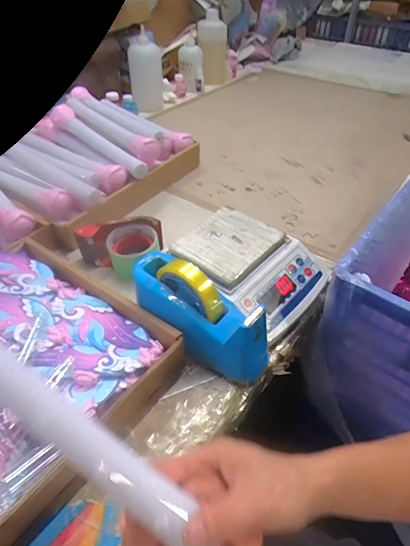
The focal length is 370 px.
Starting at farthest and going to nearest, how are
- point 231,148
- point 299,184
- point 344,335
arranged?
1. point 231,148
2. point 299,184
3. point 344,335

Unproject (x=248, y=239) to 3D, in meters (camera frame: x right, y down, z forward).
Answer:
(0.067, -0.052, 0.579)

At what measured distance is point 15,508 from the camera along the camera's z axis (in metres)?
0.350

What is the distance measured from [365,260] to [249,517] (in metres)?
0.396

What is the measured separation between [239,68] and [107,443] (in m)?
1.539

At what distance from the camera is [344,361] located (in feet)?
1.933

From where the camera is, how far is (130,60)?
1120mm

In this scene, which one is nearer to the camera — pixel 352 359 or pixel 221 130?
pixel 352 359

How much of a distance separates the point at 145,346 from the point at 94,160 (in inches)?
18.92

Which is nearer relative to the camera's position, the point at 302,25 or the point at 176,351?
the point at 176,351

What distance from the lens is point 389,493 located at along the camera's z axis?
298 mm

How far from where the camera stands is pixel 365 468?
296 mm

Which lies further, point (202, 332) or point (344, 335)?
point (344, 335)

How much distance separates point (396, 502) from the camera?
297mm

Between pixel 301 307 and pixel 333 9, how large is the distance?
1.792m

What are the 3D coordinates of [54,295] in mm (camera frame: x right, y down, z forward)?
(-220, 33, 544)

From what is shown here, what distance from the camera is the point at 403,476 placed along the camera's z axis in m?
0.298

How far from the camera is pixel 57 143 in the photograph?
34.99 inches

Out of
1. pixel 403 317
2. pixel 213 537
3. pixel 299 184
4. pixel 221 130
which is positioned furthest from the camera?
pixel 221 130

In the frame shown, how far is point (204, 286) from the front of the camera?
0.453m

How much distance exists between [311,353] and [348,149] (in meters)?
0.614

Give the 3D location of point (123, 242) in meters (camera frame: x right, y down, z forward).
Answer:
(-0.143, -0.054, 0.657)

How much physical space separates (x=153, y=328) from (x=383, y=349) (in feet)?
1.059
